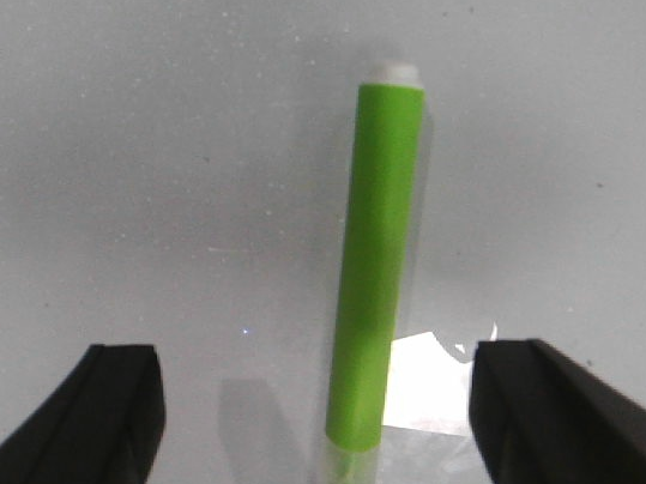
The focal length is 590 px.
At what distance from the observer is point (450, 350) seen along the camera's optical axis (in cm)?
16.2

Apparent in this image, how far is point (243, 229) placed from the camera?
0.516 ft

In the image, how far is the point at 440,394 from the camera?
6.47 inches

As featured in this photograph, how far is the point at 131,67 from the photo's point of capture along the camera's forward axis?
15.0 centimetres

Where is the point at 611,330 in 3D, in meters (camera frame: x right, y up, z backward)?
(0.075, -0.023, -0.159)

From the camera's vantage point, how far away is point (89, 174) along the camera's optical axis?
15.6cm

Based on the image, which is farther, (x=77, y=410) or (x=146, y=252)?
(x=146, y=252)

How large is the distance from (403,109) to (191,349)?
3.41 inches

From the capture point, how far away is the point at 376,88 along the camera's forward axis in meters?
0.14

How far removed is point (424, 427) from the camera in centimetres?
16.6

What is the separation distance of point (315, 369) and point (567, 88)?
0.10 metres

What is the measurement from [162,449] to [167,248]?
0.193 ft

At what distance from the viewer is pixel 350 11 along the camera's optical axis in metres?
0.15

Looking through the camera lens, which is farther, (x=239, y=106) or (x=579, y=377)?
(x=239, y=106)

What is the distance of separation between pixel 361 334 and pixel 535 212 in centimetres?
5.5

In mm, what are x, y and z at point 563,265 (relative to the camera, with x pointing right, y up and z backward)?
(62, -6, -156)

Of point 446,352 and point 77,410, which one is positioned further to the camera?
point 446,352

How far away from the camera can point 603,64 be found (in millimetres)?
147

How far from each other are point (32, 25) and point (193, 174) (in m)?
0.06

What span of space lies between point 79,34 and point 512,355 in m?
0.13

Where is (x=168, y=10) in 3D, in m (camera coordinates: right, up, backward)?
(-0.039, 0.059, -0.147)
